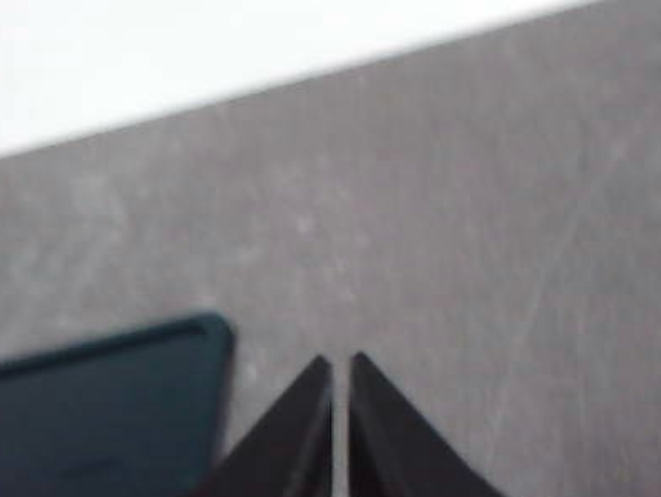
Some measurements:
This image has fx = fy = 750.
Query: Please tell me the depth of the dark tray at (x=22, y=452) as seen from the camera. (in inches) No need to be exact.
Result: Around 15 inches.
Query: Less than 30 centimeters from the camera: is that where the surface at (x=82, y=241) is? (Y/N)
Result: N.
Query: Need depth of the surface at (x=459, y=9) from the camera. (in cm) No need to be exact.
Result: Around 69 centimeters.
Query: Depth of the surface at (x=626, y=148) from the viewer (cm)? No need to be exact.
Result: Around 48 centimeters.
